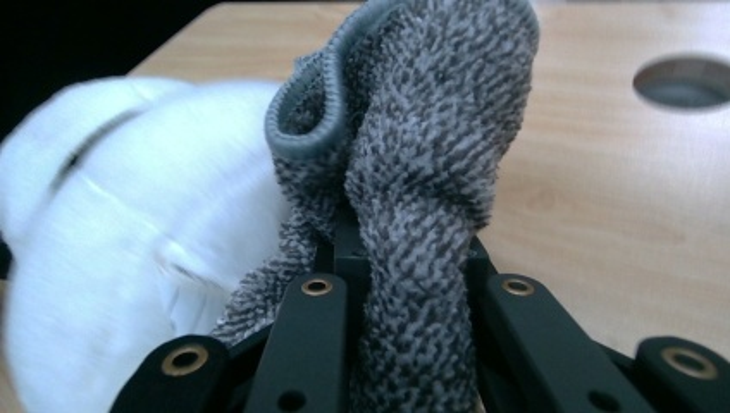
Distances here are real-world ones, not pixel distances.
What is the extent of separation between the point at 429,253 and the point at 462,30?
46mm

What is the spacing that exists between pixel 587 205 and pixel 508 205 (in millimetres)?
37

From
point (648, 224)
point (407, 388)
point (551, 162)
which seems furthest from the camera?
point (551, 162)

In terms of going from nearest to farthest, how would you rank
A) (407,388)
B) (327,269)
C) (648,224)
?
(407,388) → (327,269) → (648,224)

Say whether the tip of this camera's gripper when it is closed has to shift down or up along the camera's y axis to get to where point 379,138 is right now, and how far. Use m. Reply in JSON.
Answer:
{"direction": "up", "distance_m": 0.020}

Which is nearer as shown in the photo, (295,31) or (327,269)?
(327,269)

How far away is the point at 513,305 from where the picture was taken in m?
0.068

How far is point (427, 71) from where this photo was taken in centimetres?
7.6

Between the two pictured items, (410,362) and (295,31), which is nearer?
(410,362)

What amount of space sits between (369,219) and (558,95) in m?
0.210

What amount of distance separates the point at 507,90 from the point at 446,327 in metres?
0.049

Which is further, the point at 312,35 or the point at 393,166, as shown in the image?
the point at 312,35

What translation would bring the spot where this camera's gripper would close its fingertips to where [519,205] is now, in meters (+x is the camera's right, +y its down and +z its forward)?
(0.072, -0.007, 0.083)

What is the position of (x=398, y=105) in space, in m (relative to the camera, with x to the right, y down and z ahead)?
(0.007, -0.020, 0.076)

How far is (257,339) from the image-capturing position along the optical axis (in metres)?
0.068

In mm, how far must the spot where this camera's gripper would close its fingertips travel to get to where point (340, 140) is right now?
35

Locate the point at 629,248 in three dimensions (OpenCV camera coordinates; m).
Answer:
(0.118, 0.019, 0.166)

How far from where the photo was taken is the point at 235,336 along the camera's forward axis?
0.085 m

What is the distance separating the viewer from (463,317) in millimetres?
71

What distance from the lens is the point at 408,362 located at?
6.6 cm

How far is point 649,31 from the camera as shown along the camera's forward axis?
0.798 feet

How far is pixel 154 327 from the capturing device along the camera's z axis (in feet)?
0.398

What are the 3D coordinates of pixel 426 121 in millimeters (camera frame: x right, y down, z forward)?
(12, -17, 73)

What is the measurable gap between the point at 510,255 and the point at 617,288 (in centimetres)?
4.5

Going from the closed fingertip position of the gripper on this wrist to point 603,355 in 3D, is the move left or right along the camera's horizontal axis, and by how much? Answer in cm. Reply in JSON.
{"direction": "right", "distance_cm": 2.7}

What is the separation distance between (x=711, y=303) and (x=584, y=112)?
0.119 meters

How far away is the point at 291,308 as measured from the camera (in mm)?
66
